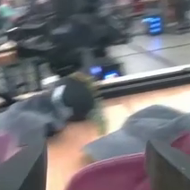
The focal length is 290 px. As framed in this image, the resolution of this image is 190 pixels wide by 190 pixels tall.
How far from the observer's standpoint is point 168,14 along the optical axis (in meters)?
5.003

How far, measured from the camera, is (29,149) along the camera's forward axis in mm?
95

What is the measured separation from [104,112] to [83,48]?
0.151 m

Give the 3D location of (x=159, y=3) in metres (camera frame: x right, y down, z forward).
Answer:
(1.034, -1.483, 4.944)

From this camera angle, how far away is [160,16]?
4994 mm

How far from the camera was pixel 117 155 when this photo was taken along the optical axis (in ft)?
1.408

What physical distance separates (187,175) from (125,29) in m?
0.578

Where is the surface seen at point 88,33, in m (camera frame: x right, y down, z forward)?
(-0.015, -0.128, 0.617)

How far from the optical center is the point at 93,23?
0.608 meters

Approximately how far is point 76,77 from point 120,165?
359 millimetres

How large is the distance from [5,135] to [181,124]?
28.3cm

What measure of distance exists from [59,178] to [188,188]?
0.374 metres

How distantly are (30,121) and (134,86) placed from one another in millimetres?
339

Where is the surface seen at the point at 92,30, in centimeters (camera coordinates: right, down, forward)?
(-0.6, -13.2, 61.3)

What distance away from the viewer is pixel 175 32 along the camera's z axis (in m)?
5.211

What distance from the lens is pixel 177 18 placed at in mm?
5049

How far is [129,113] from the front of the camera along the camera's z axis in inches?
25.41

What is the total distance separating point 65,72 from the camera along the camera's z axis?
709 millimetres
